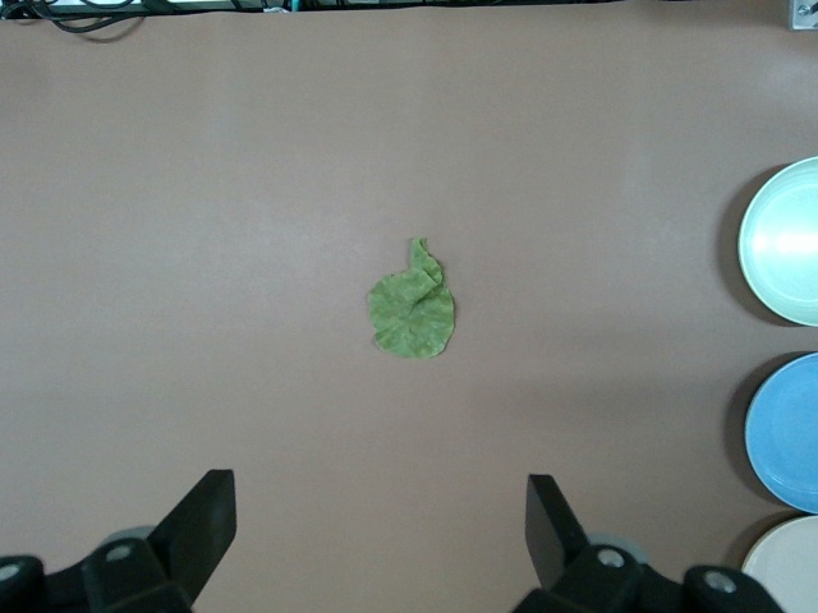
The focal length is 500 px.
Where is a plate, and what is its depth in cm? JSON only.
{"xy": [780, 226], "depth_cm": 58.9}
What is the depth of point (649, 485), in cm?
62.1
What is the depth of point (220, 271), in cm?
63.2
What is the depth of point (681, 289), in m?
0.606
